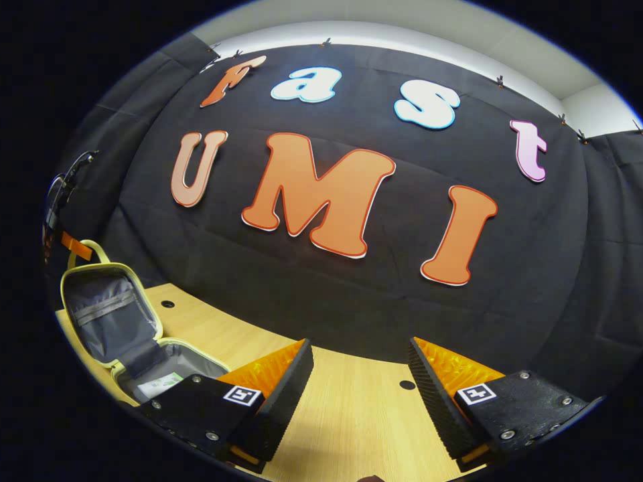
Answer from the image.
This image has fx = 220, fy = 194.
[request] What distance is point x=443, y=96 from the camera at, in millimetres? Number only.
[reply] 436
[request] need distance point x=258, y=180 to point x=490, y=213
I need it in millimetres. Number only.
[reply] 646
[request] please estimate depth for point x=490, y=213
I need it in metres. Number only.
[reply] 0.444
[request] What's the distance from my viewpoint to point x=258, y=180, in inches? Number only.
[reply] 22.3
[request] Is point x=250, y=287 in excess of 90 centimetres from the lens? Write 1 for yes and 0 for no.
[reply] 0
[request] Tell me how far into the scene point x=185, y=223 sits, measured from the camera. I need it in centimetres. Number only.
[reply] 64.2
